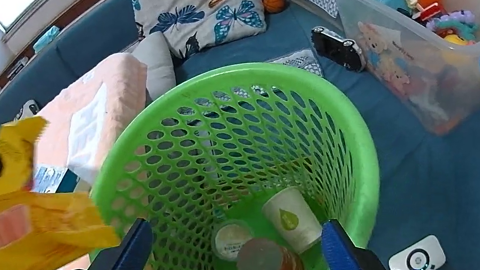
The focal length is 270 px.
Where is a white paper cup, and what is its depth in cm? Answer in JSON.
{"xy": [291, 220], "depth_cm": 34.8}
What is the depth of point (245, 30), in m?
0.929
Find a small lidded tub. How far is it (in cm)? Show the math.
Position in the image: (232, 239)
Endpoints: (216, 255), (242, 220)
Size in the image = sqrt((242 - 216)**2 + (255 - 220)**2) = 44 px
True size ~ 6.7 cm
Depth = focal length * true size / size in the image = 270 * 6.7 / 44 = 41.1 cm
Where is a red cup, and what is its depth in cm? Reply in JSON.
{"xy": [271, 265], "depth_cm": 27.4}
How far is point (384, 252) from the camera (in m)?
0.379
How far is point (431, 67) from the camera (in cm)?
35.6
